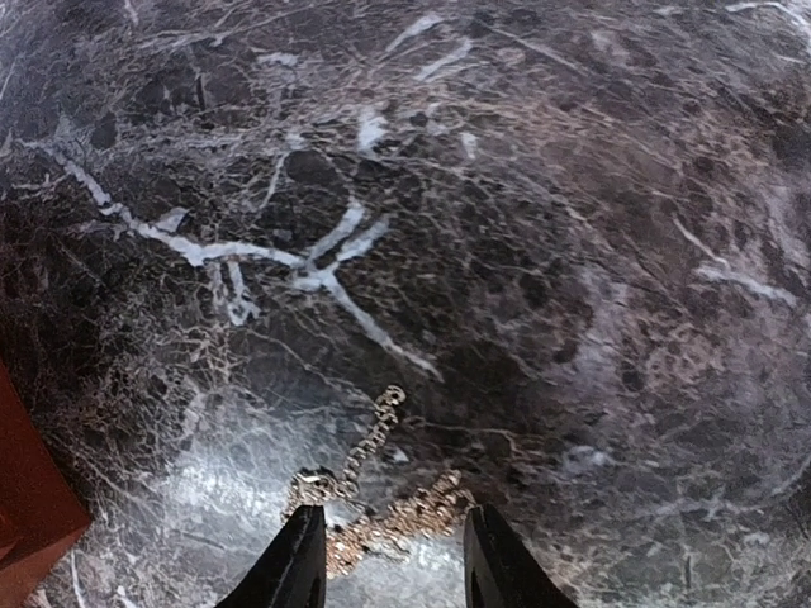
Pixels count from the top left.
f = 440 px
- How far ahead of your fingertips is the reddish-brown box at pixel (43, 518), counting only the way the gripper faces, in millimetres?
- 6 millimetres
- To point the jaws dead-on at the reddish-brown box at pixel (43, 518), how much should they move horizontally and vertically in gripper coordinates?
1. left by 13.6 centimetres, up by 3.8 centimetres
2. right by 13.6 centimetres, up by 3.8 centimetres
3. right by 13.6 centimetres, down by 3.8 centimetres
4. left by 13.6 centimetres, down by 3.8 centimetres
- 4.
